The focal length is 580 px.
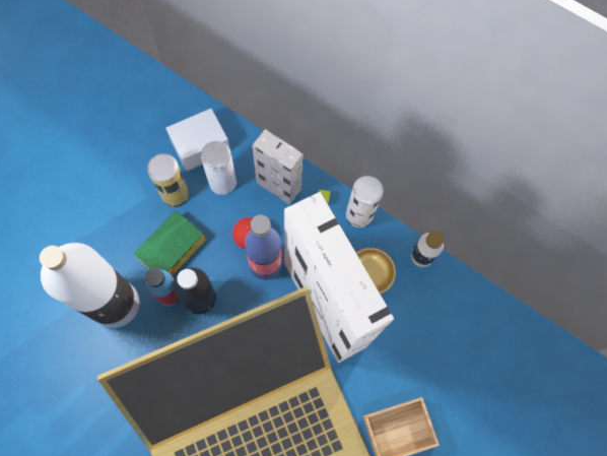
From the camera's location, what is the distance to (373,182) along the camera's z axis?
1021 millimetres

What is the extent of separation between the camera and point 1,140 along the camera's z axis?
46.21 inches

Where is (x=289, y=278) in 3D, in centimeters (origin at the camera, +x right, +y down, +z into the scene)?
(-2.6, 9.6, 109.7)

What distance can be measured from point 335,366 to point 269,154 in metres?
0.394

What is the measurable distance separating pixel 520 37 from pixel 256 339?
67.6cm

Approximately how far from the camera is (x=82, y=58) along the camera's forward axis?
124.2 cm

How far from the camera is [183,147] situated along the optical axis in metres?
1.118

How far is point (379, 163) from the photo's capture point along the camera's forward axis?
5.524 feet

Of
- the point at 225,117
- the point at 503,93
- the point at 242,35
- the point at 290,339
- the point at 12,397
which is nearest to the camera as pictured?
the point at 290,339

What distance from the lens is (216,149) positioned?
103.3cm

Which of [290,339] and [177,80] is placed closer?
[290,339]

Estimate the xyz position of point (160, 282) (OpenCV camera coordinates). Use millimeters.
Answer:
(-234, 90, 954)

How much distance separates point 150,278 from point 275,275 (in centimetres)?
24.1

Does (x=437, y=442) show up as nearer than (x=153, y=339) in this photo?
Yes

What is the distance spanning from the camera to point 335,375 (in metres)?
1.042

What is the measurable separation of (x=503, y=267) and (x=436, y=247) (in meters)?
0.807

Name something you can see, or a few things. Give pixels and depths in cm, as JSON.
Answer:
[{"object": "sponge", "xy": [171, 244], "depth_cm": 107.4}, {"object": "box", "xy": [333, 278], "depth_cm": 79.6}, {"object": "bottle", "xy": [427, 249], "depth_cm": 103.3}]

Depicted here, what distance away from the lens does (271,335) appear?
930 mm
